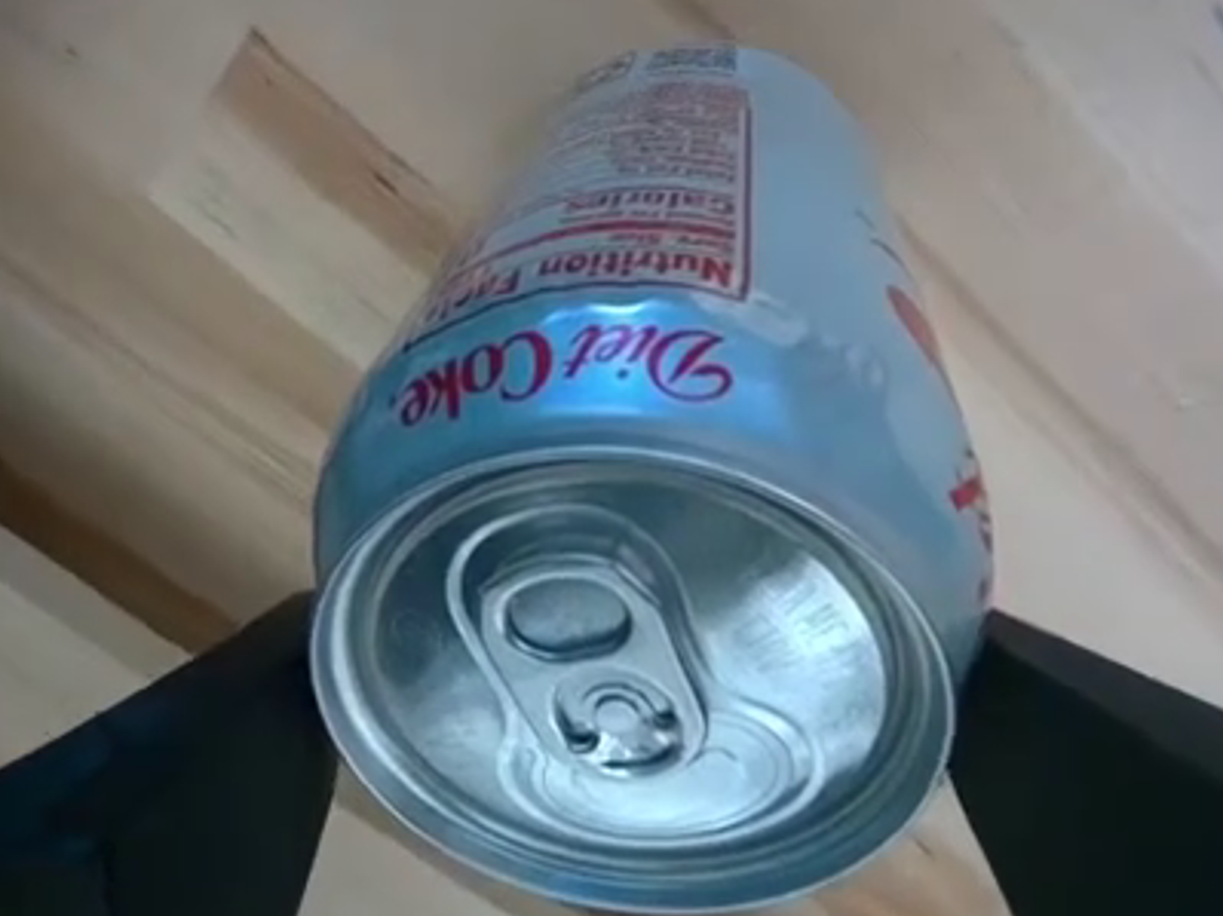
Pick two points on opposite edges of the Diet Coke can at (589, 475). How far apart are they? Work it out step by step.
Real size ≈ 6.2 cm
Endpoints: (324, 470), (982, 484)
Size in the image = √((982 - 324)² + (484 - 470)²) = 658 px
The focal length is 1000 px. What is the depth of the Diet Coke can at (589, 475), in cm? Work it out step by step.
Depth = focal length × real size / size in the image = 1000 × 6.2 / 658 = 9.4 cm
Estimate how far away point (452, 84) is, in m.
0.179
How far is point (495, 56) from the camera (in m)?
0.175
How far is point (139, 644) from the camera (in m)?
0.216
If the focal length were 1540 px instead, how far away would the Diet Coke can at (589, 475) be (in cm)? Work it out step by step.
Depth = focal length × real size / size in the image = 1540 × 6.2 / 658 = 14.5 cm
